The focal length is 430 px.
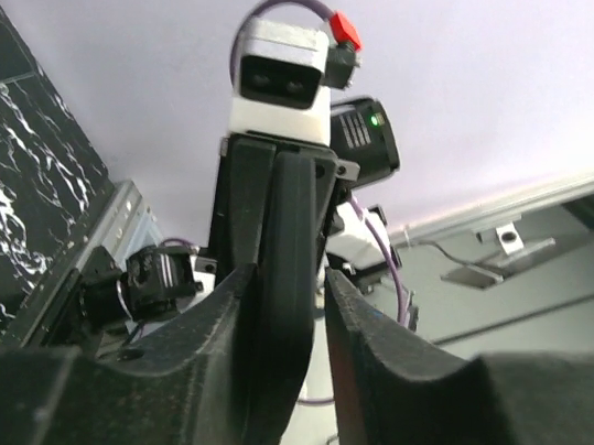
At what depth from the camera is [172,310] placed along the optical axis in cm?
50.4

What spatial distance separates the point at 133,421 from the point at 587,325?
11.278 feet

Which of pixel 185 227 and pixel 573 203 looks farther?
pixel 573 203

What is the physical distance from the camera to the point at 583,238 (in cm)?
73.4

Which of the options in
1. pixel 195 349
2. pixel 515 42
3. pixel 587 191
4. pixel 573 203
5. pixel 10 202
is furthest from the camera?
pixel 573 203

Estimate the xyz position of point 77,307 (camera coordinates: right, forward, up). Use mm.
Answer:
(-267, 520, -104)

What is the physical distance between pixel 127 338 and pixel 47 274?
0.154 meters

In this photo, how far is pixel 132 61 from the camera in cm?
64.3

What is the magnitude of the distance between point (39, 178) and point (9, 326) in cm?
19.8

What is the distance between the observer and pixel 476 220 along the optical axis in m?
0.835

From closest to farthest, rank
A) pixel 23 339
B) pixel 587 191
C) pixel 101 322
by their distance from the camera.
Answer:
pixel 23 339
pixel 101 322
pixel 587 191

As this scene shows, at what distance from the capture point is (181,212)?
81.7cm

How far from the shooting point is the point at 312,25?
63.3cm

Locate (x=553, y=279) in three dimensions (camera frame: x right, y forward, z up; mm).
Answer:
(1858, 3103, -411)

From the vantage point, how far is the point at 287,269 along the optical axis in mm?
110

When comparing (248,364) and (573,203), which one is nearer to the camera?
(248,364)

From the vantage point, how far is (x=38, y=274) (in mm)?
482

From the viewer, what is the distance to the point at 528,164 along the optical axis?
0.808m

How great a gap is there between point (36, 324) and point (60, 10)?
435 millimetres

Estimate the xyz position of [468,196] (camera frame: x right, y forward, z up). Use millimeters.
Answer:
(336, 844, 51)

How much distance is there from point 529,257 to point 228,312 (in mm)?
801

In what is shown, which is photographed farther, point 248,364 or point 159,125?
point 159,125

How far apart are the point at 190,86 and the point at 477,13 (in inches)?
17.62
